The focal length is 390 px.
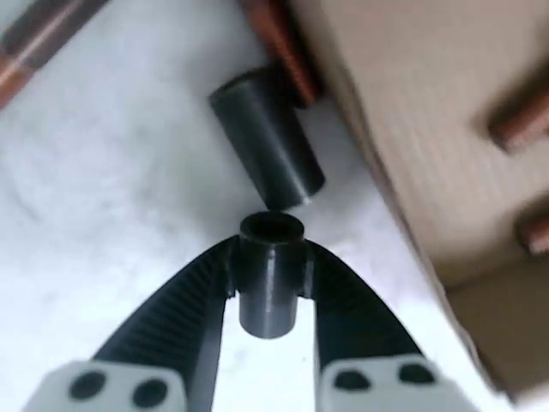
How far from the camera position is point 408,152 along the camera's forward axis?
0.12 meters

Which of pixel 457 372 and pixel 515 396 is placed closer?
pixel 515 396

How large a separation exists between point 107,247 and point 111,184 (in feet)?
0.07

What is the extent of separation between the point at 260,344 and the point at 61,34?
0.12 m

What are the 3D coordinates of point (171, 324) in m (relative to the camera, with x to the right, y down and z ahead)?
(-0.027, 0.029, 0.094)

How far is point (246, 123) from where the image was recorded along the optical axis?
104mm

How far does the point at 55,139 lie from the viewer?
0.11 m

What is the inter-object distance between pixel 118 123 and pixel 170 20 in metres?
0.03

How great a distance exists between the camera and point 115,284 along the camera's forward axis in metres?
0.13

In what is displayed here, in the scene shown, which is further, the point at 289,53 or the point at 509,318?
the point at 509,318

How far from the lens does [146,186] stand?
11.7 centimetres

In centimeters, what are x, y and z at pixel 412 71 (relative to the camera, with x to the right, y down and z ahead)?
(3.8, -3.9, 11.3)

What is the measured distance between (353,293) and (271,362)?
0.06 metres

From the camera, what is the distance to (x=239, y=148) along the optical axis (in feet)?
0.36

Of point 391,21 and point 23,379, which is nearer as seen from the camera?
point 391,21

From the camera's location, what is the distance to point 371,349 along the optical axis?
0.09 m

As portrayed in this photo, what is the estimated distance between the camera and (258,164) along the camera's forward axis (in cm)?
11.0

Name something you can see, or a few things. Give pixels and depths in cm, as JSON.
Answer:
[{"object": "box", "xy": [403, 111], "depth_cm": 11.7}]
